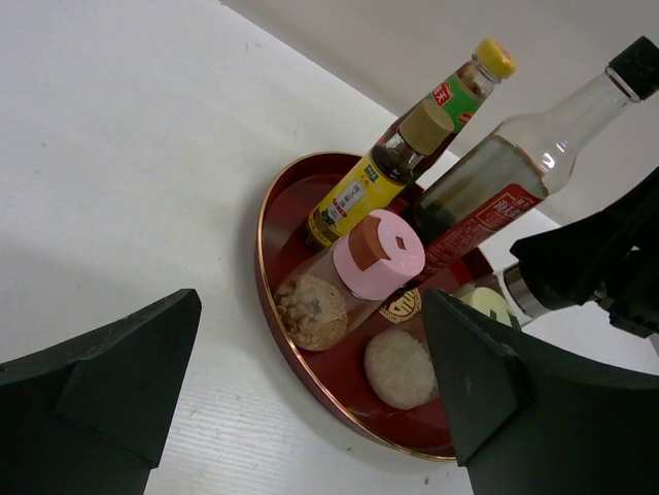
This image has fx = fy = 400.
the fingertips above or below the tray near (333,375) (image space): Above.
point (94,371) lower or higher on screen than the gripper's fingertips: Lower.
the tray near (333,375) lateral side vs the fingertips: Right.
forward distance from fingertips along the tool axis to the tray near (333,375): 3.6 cm.
